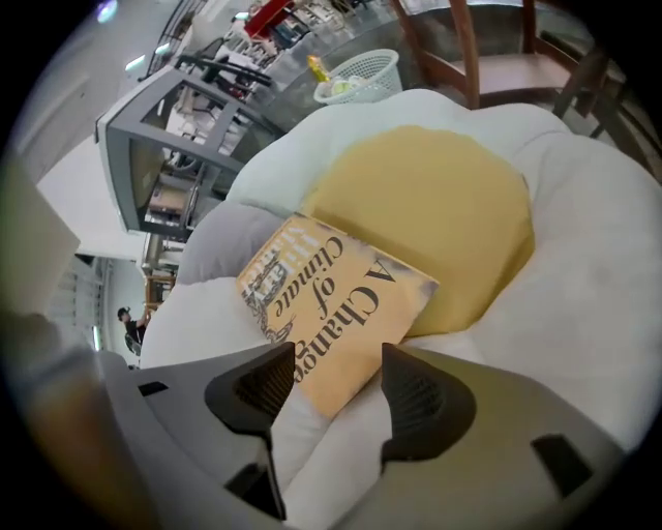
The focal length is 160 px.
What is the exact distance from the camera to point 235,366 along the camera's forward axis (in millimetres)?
53

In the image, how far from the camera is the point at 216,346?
0.19m

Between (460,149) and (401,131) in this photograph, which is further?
(401,131)

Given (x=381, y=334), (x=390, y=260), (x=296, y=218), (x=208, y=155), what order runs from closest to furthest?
(x=381, y=334)
(x=390, y=260)
(x=296, y=218)
(x=208, y=155)

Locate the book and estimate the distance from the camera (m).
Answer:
[331, 304], 0.157 m

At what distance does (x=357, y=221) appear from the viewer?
22.3 cm

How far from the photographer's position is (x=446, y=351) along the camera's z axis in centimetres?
13.6

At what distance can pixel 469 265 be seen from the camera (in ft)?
0.46

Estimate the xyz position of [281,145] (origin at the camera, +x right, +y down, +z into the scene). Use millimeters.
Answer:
(-133, -314, 334)

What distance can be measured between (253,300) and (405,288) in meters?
0.20

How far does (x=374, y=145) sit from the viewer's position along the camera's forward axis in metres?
0.23

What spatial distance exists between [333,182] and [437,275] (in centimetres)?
22.7

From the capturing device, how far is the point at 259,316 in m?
0.19

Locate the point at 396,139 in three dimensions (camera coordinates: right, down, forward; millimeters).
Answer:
(106, -214, 208)

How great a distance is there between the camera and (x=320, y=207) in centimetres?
27.1

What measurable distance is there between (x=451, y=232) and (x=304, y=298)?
0.610ft

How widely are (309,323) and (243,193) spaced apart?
1.314ft

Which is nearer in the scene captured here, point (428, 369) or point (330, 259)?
point (428, 369)

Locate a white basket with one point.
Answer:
(362, 75)
